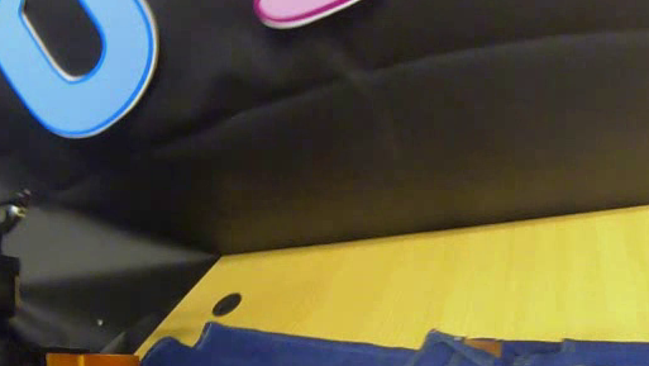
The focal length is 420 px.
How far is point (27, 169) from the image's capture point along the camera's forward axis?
521 millimetres

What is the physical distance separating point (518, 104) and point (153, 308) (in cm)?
69.3

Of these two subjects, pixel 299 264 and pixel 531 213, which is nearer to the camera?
pixel 531 213

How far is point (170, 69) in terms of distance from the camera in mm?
400

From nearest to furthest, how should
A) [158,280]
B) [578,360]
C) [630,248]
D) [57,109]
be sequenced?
[578,360] → [630,248] → [57,109] → [158,280]

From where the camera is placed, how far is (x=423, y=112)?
35.8 centimetres

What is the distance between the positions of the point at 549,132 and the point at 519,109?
3.8cm

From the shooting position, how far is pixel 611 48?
0.251 metres

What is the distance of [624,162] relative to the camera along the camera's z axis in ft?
1.012

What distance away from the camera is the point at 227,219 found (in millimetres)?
542

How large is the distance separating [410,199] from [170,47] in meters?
0.318

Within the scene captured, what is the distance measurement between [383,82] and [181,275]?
51.4cm

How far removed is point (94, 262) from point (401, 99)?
0.559m

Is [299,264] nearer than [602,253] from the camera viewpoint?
No

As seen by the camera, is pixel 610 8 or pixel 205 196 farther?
pixel 205 196

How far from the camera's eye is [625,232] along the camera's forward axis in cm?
34.0

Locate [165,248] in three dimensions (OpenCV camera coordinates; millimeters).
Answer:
(-261, 113, 617)

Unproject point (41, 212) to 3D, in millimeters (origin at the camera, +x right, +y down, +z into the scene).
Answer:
(-447, 29, 526)

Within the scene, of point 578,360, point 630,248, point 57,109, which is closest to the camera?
point 578,360

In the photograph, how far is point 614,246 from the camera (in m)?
0.336

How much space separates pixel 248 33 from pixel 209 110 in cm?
11.1

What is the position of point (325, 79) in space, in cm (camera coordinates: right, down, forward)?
(0.0, -11.0, 36.6)

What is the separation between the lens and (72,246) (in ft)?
1.856
